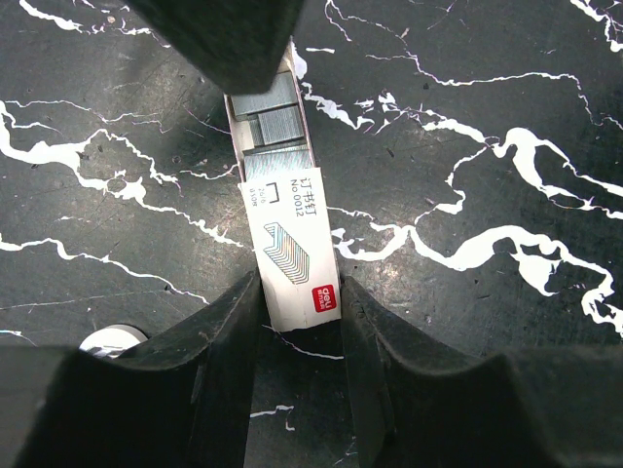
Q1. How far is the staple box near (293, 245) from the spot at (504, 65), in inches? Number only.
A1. 4.6

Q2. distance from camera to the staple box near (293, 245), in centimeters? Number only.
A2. 13.2

